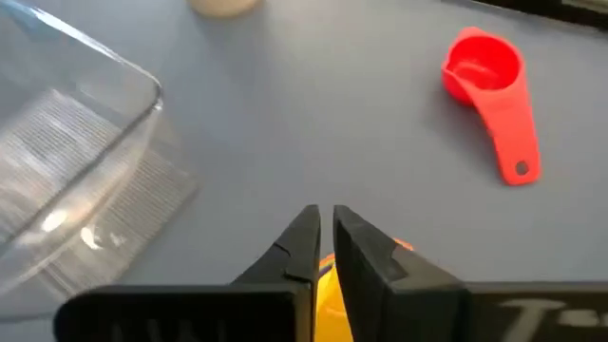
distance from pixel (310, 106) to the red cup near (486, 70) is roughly 16.0 cm
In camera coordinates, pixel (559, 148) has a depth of 25.9 cm.
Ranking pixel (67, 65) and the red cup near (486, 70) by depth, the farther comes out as pixel (67, 65).
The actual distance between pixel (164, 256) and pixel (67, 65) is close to 28.1 cm.
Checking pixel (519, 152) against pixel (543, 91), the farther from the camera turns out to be pixel (543, 91).
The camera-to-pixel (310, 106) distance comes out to 30.3 cm.
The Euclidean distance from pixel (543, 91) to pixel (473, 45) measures 8.3 cm.
